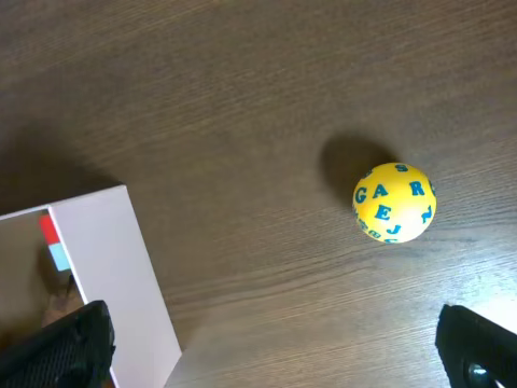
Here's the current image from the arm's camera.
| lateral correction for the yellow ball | Right |
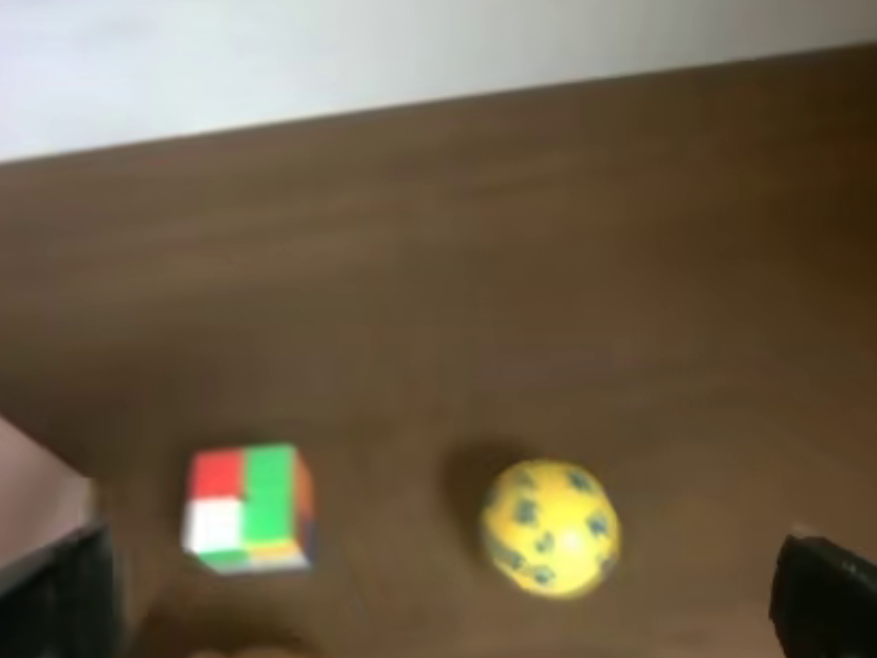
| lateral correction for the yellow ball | Right |
